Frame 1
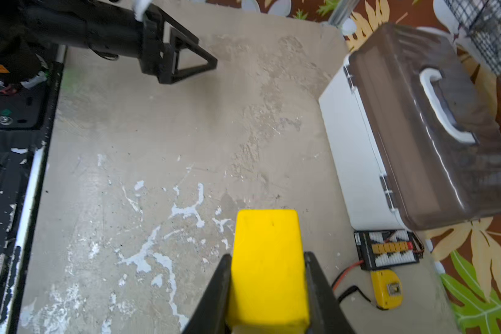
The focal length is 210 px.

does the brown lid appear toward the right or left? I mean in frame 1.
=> right
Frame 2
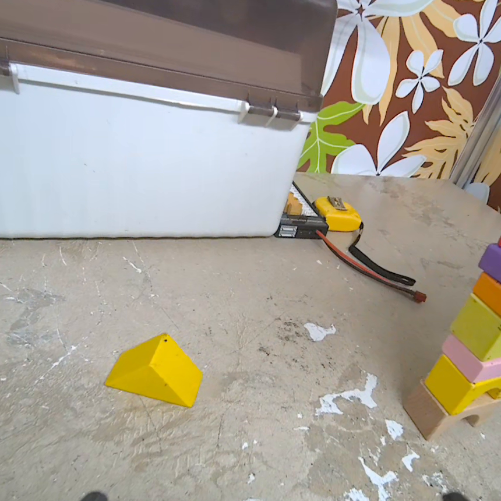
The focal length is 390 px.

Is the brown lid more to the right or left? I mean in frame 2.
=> left
